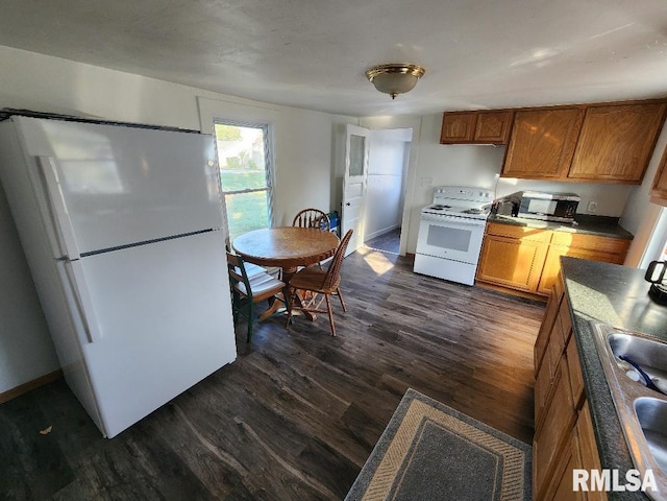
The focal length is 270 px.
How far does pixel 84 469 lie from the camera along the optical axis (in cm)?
141

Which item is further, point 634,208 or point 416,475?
point 634,208

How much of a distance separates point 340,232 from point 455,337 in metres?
2.33

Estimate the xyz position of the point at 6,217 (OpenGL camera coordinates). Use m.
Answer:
(-1.92, 0.19, -1.59)

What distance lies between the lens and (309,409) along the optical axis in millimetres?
1761

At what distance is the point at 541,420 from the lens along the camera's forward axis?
4.70 ft

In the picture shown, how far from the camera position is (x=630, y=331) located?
45.5 inches

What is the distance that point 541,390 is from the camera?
1.62 meters

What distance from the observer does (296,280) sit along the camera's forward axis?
2.56 meters

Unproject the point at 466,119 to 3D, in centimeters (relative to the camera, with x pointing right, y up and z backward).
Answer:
(161, 159, -329)

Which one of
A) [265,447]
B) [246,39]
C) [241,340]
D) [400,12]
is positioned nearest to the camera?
[400,12]

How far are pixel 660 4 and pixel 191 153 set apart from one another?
2.04 metres

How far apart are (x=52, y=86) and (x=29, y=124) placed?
2.85ft

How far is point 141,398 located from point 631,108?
4.56 metres

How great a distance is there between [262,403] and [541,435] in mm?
1580

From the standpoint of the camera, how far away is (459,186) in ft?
12.3

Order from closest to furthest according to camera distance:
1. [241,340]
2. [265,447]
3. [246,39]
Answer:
[246,39] → [265,447] → [241,340]

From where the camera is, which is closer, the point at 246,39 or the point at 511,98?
the point at 246,39

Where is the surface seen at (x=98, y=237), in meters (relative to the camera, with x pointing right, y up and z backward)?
(-1.11, 0.06, -1.28)

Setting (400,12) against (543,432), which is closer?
(400,12)

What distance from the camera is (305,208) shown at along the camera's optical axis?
12.3 ft

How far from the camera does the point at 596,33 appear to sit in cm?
114

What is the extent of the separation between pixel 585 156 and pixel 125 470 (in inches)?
175
